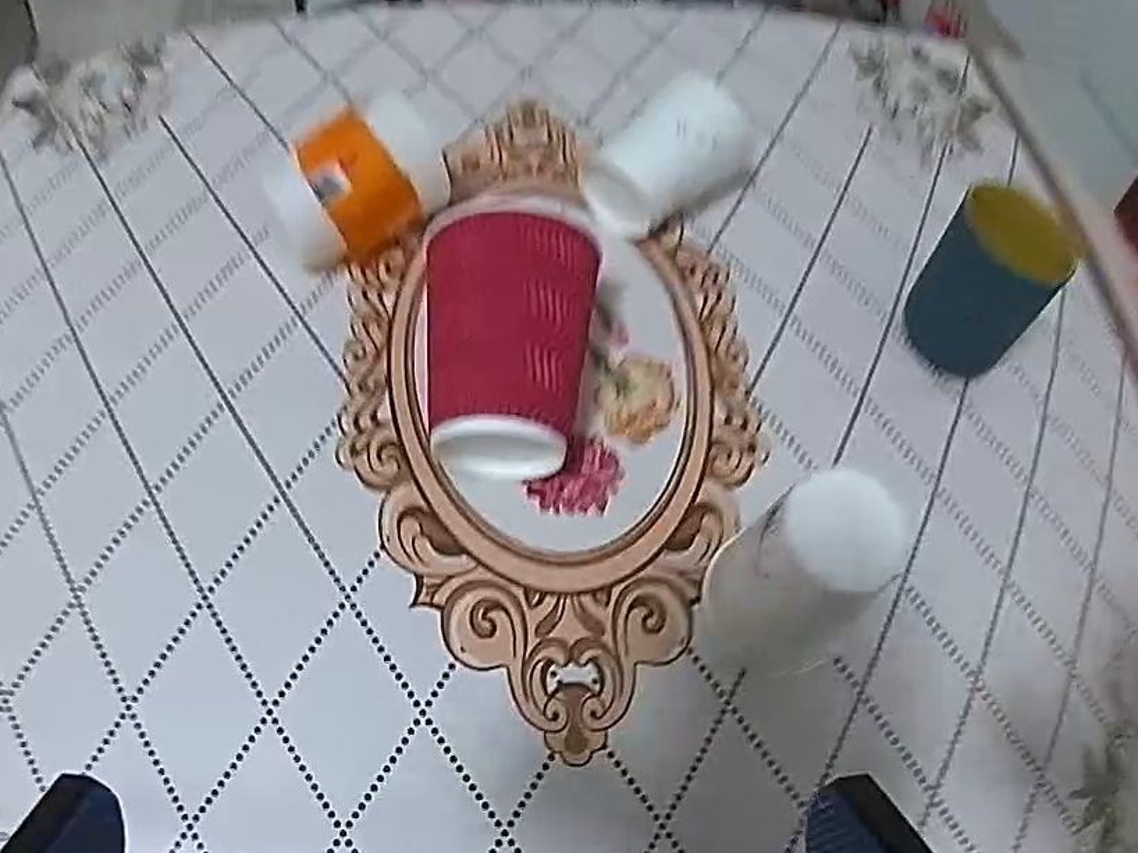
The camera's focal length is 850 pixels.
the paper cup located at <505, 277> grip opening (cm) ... 7
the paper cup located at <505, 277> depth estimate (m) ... 0.36
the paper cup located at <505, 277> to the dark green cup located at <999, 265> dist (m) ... 0.24
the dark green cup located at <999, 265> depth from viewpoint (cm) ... 34
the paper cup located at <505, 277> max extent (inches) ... 5
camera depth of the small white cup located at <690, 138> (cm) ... 41
